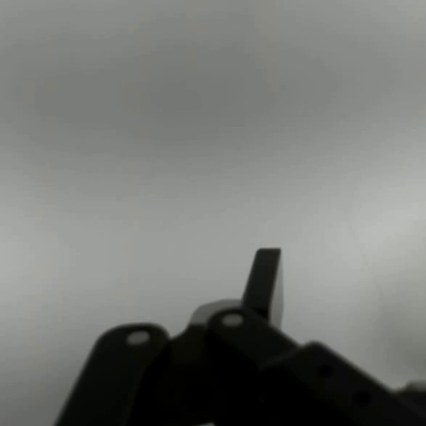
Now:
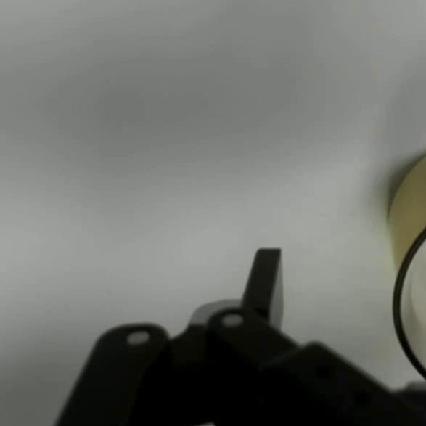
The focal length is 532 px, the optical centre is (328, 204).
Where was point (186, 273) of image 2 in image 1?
[323, 302]
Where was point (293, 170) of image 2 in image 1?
[398, 201]
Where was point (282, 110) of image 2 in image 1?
[380, 155]
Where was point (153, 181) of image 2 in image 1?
[284, 234]
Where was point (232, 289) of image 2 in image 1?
[364, 307]
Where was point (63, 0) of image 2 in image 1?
[190, 111]
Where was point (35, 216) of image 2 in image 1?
[195, 283]
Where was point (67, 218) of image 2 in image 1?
[220, 279]
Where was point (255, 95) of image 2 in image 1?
[355, 148]
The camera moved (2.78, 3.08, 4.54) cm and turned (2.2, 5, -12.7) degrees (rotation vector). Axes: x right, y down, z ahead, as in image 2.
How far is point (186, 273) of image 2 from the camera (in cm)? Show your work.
Same point in image 1: (323, 302)
Lens distortion: small
Corrected for the turn = (323, 302) rotated by (-2.2, -5, 12.7) degrees = (253, 315)
Parallax in x = 253 − 186 = 67 px
Pixels from centre = 253 − 328 = -75 px
Depth = (focal length × move right − pixels from centre × move ahead) ÷ parallax = (532 × 2.78 − (-75) × 4.54) ÷ 67 = (1478.96 − (-340.5)) ÷ 67 = 1819.46 ÷ 67 = 27.2 cm
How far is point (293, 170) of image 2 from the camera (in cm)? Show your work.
Same point in image 1: (398, 201)
Lens distortion: small
Corrected for the turn = (398, 201) rotated by (-2.2, -5, 12.7) degrees = (348, 231)
Parallax in y = 231 − 170 = 61 px
Pixels from centre = 231 − 204 = 27 px
Depth = (focal length × move down − pixels from centre × move ahead) ÷ parallax = (532 × 3.08 − 27 × 4.54) ÷ 61 = (1638.56 − 122.58) ÷ 61 = 1515.98 ÷ 61 = 24.9 cm
